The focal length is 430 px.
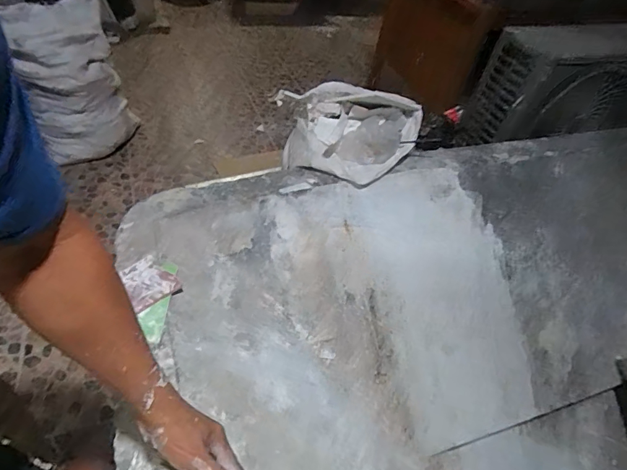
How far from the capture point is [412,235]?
1.14 m

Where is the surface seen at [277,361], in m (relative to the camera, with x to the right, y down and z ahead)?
(-0.076, 0.261, 0.910)

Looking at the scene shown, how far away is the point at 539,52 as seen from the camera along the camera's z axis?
50.50 inches

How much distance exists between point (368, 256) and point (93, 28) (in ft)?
4.07

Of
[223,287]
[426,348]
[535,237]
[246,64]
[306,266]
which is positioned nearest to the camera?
[223,287]

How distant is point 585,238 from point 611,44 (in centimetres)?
56.6

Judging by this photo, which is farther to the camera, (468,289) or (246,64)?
(246,64)

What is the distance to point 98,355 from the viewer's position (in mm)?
420

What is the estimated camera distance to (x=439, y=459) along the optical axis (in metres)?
1.19

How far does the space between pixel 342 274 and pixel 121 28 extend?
225.0cm

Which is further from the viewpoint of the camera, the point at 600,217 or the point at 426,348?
the point at 600,217

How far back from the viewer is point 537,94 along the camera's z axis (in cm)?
139.7

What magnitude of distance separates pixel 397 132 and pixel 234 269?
542mm

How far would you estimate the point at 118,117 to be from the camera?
1675mm

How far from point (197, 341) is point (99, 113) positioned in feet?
3.87

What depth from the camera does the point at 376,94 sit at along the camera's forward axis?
110.4cm

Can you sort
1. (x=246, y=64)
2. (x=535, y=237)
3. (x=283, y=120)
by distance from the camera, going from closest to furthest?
1. (x=535, y=237)
2. (x=283, y=120)
3. (x=246, y=64)

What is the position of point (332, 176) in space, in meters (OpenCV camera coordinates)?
(0.044, -0.145, 1.070)

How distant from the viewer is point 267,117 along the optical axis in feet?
6.73

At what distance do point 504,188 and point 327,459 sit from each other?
2.797ft

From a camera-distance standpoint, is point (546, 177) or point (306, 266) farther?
point (546, 177)

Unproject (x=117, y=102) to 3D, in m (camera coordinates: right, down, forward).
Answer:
(-0.764, -0.516, 1.635)

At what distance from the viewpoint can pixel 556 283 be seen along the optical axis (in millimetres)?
1318
